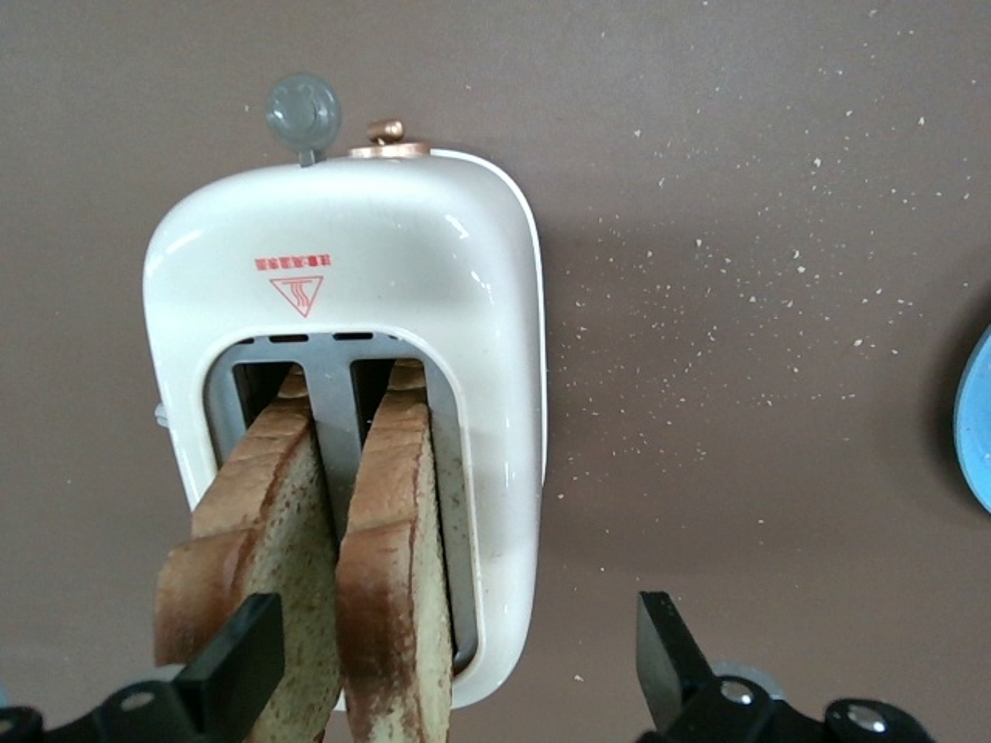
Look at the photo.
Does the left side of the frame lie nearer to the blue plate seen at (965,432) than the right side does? no
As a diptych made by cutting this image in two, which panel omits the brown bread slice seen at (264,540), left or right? right
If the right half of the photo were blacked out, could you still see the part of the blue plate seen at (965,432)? no
